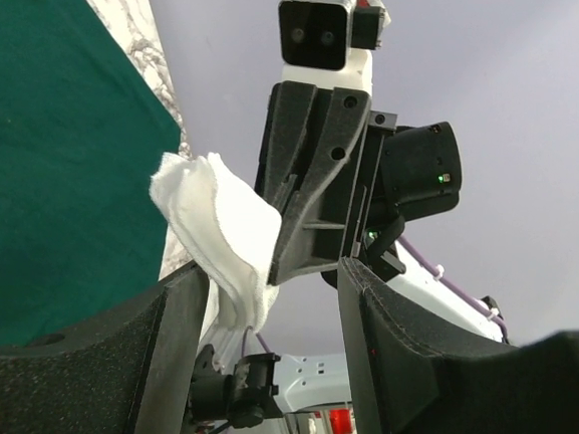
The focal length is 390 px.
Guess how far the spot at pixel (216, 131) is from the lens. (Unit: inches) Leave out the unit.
30.3

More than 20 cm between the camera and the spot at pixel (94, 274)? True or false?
True

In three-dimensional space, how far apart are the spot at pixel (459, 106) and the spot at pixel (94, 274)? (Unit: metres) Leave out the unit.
0.626

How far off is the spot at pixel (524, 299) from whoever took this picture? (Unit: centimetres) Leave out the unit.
77.5

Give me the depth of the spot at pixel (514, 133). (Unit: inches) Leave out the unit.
26.9

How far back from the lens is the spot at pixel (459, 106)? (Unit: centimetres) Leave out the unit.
68.5

